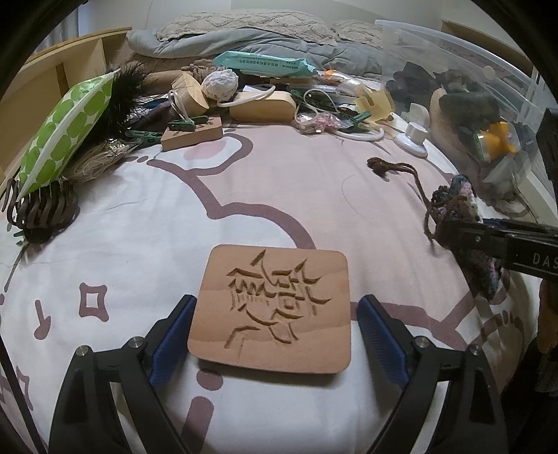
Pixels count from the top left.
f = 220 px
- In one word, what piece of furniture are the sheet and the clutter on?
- Bed
- Compute the depth of the teal packet near (x=264, y=64) in camera coordinates.
- About 21.3 cm from the camera.
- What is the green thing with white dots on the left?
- A patterned packet or pouch
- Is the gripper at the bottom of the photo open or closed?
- Open
